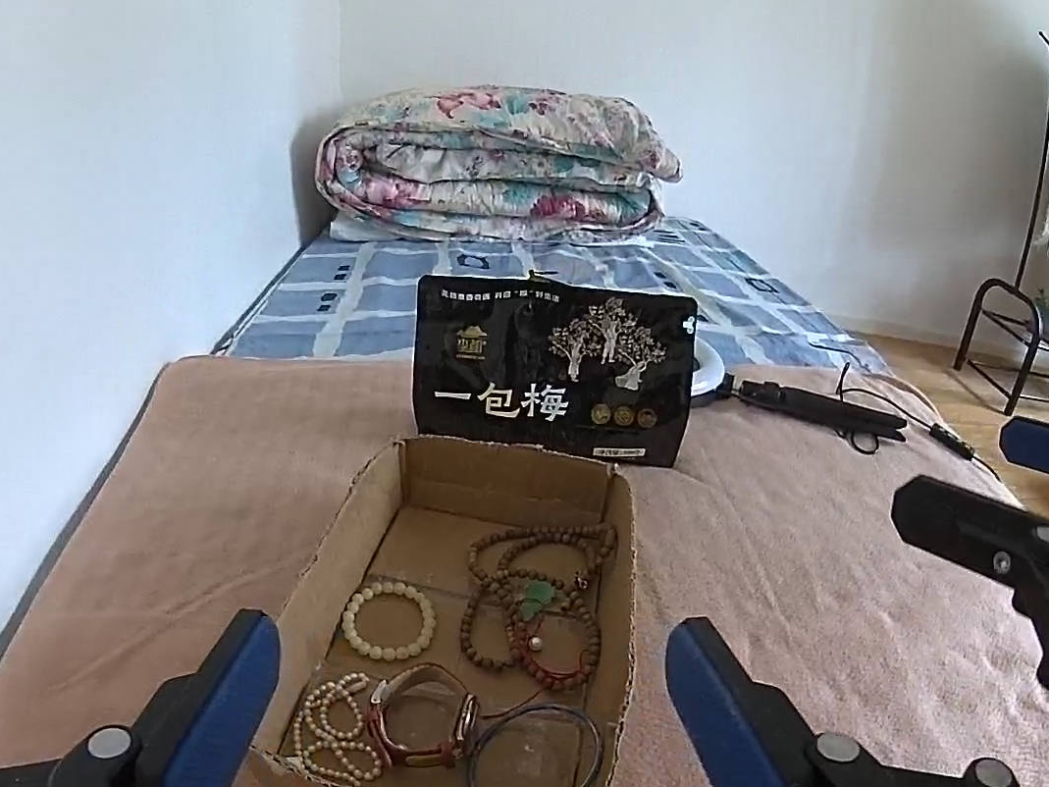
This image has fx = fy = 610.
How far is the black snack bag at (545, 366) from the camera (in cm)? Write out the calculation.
True size ≈ 23.5 cm
Endpoints: (413, 351), (691, 384)
Apparent size = √((691 - 413)² + (384 - 351)²) = 280 px
Distance = focal length · true size / apparent size = 610 · 23.5 / 280 = 51.2 cm
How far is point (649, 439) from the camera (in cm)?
50.5
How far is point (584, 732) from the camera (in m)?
0.299
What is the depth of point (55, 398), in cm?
41.7
